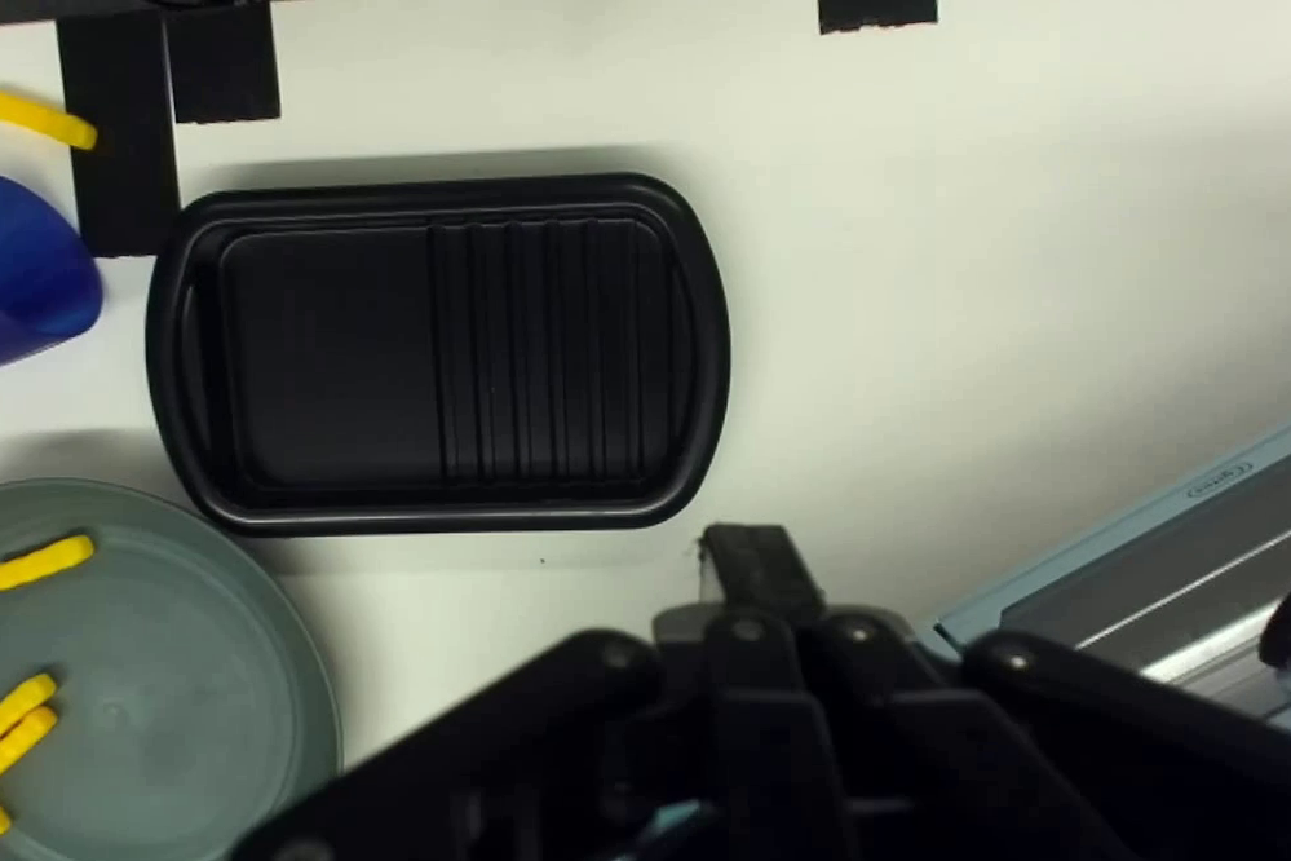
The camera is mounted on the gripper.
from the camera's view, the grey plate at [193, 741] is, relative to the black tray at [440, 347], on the left.
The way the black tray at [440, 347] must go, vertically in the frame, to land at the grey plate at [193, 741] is down.
